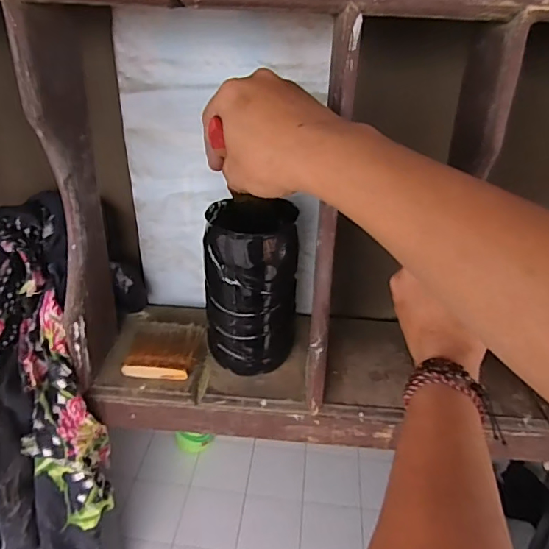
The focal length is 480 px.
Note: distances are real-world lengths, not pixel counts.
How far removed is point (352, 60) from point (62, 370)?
33.7 cm

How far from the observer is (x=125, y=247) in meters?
0.508

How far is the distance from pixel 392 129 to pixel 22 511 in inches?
19.01

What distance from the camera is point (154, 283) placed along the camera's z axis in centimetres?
53.7

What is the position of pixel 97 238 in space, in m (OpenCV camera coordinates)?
(-0.159, -0.033, 0.429)

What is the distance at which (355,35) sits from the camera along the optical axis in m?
0.278

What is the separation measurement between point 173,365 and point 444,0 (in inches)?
14.23

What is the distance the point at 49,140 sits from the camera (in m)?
0.343

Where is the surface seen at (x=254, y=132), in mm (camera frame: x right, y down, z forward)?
(-11, -81, 265)

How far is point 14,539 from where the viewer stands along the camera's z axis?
44.5 cm

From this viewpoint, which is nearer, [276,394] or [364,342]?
[276,394]

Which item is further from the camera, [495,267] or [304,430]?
[304,430]

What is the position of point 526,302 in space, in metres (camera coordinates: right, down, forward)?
(0.103, 0.011, 0.197)

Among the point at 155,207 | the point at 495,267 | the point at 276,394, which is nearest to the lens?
the point at 495,267

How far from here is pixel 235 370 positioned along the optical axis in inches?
18.14

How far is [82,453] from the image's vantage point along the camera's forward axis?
43.8 cm

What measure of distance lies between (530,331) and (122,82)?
0.397 m

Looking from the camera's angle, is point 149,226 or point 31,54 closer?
point 31,54

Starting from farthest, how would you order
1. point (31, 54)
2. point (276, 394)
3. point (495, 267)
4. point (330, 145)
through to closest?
point (276, 394) > point (31, 54) > point (330, 145) > point (495, 267)

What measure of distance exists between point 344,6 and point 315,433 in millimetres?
346

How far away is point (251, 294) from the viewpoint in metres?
0.423

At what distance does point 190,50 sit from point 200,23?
0.083ft

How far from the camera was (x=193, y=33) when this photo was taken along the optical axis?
1.327 feet
